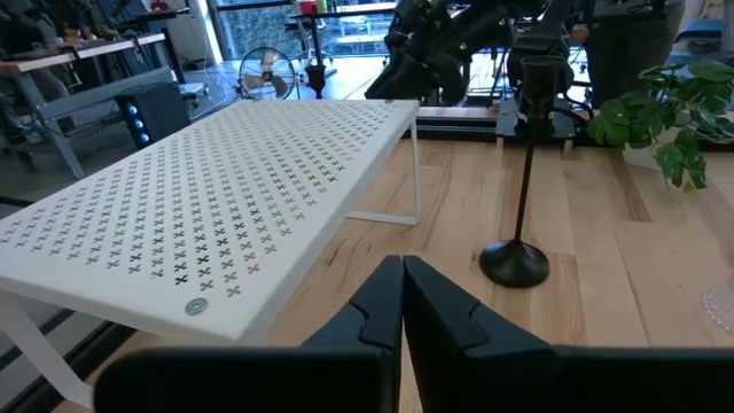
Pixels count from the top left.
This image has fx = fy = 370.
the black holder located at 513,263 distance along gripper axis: 24.6 cm
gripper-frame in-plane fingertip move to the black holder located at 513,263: right by 13.8 cm and down by 12.7 cm
